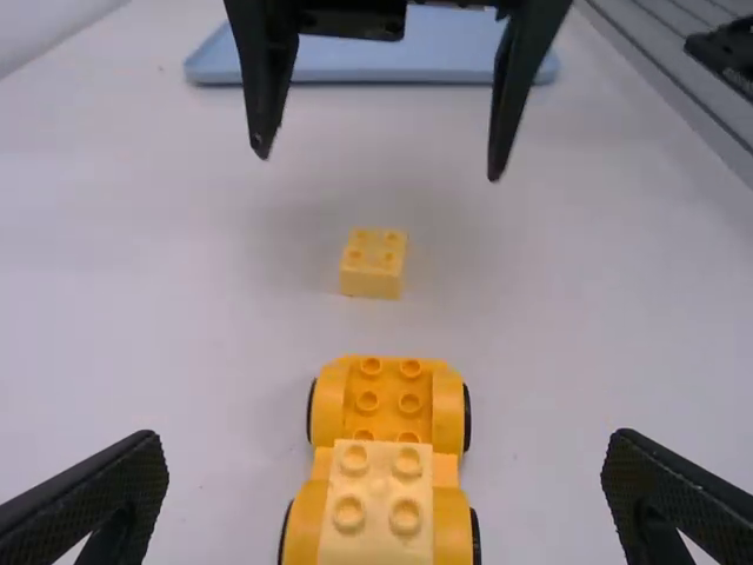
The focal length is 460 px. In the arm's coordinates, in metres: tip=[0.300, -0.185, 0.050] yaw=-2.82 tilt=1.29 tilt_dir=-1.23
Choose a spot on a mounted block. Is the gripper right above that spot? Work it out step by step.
Mounted block: pixel (379, 500)
Spot straight below the gripper: (401, 537)
Error right in the image ≈ -0.006 m
Error up in the image ≈ 0.010 m
Image right, in the arm's axes = (cos(yaw), sin(yaw)) = (cos(-2.82), sin(-2.82)) = (-0.949, -0.316)
Image up, in the arm's axes = (-sin(yaw), cos(yaw)) = (0.316, -0.949)
Move = error right * image right + error up * image up = -0.006 * (-0.949, -0.316) + 0.010 * (0.316, -0.949) = (0.009, -0.008) m
Target = tip + move = (0.300, -0.185) + (0.009, -0.008) = (0.309, -0.193) m
Distance to move = sqrt(0.009^2 + (-0.008)^2) = 0.012 m
Lined up (within 0.02 m)? 0.012 < 0.02, so yes
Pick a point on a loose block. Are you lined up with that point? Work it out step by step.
Loose block: pixel (373, 280)
Spot straight below the gripper: (401, 537)
Error right in the image ≈ -0.012 m
Error up in the image ≈ 0.132 m
Image right, in the arm's axes = (cos(yaw), sin(yaw)) = (cos(-2.82), sin(-2.82)) = (-0.949, -0.316)
Image up, in the arm's axes = (-sin(yaw), cos(yaw)) = (0.316, -0.949)
Move = error right * image right + error up * image up = -0.012 * (-0.949, -0.316) + 0.132 * (0.316, -0.949) = (0.053, -0.121) m
Target = tip + move = (0.300, -0.185) + (0.053, -0.121) = (0.353, -0.306) m
Distance to move = sqrt(0.053^2 + (-0.121)^2) = 0.132 m
Lined up (within 0.02 m)? 0.132 >= 0.02, so no
